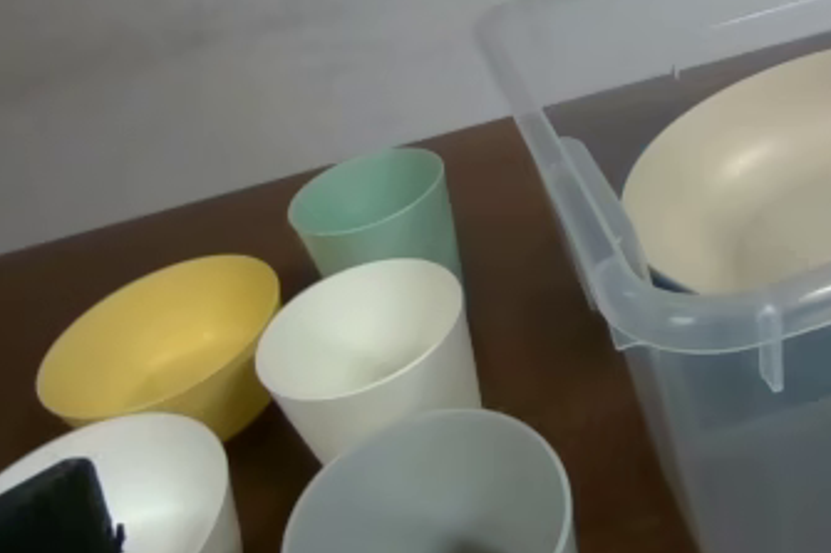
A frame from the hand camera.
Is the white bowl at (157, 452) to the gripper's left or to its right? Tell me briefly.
Confirmed: left.
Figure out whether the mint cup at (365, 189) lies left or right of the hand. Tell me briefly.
The mint cup at (365, 189)? left.
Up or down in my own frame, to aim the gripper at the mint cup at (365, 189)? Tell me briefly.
Move the gripper down.
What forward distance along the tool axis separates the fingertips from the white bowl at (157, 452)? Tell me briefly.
Still 17.9 cm.
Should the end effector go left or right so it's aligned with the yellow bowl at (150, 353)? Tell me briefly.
Hmm, left.
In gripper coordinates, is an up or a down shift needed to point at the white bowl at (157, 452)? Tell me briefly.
Move the gripper down.
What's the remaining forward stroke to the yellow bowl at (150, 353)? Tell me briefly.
I'd say 28.2 cm.
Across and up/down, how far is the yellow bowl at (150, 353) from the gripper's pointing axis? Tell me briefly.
Move 19.0 cm to the left and 18.3 cm down.
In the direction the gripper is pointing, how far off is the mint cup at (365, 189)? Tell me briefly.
29.5 cm or so.
